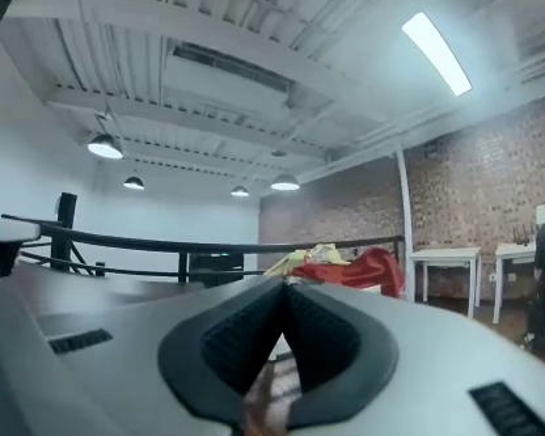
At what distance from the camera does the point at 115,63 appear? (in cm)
167.5 centimeters.
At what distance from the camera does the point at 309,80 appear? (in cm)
177.7 centimeters.
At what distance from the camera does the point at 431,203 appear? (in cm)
239.0 centimeters.
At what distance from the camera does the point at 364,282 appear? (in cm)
114.2 centimeters.
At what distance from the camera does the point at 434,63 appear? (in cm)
100.3 centimeters.
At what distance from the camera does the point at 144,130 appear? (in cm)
353.9 centimeters.
